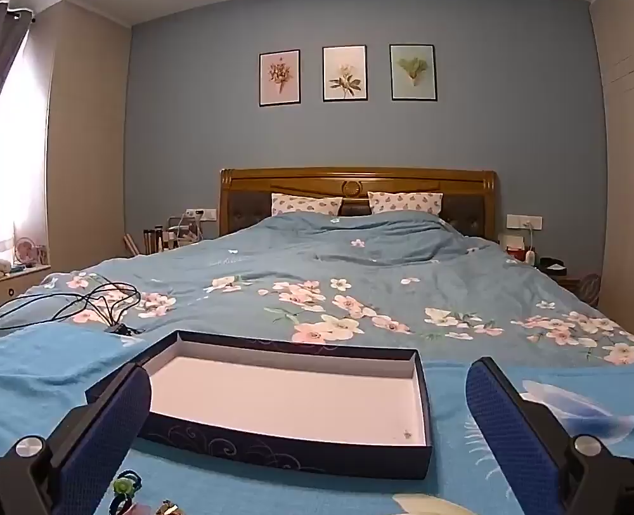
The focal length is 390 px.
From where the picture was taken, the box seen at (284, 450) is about 0.26 m away.
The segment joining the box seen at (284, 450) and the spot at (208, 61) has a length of 2.90 m.
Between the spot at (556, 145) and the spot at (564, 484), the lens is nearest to the spot at (564, 484).
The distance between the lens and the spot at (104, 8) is 2.21 m.
